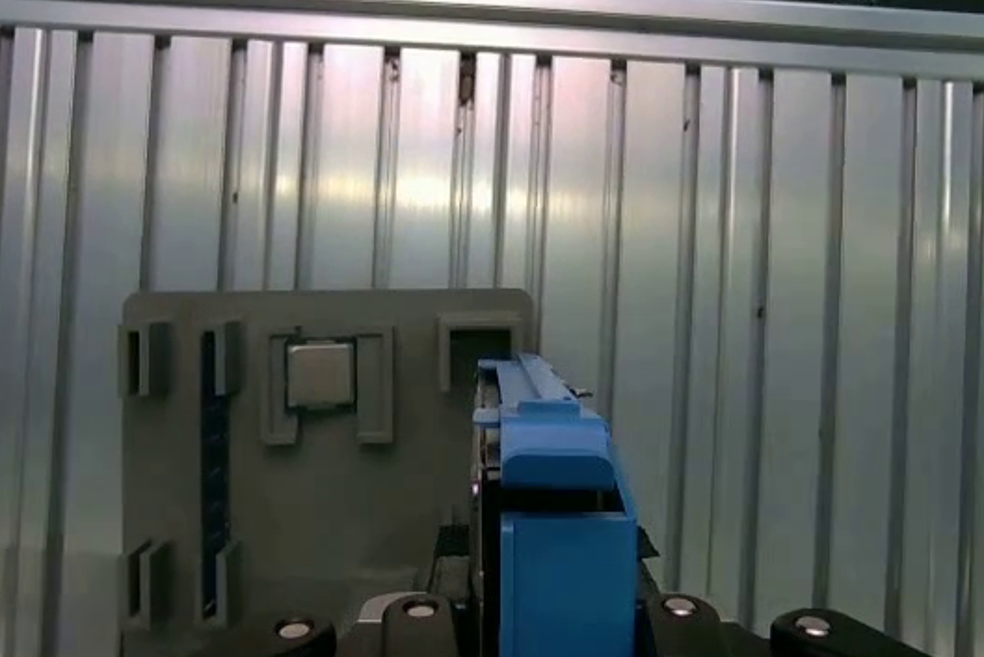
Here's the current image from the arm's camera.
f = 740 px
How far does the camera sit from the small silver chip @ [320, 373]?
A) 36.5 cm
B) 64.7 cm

A

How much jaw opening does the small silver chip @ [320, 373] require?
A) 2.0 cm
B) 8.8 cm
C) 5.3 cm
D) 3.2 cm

D

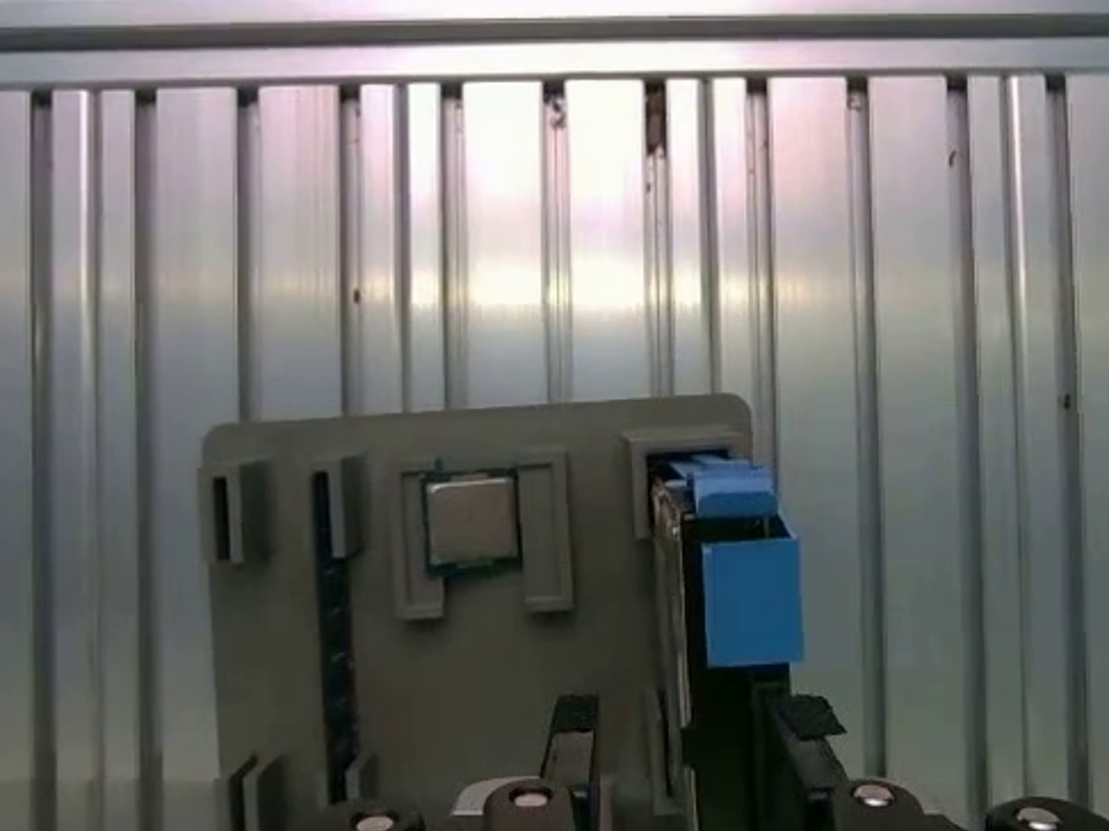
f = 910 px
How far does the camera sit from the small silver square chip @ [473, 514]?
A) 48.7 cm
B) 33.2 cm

B

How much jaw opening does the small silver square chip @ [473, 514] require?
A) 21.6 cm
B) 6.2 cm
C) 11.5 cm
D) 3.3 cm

D

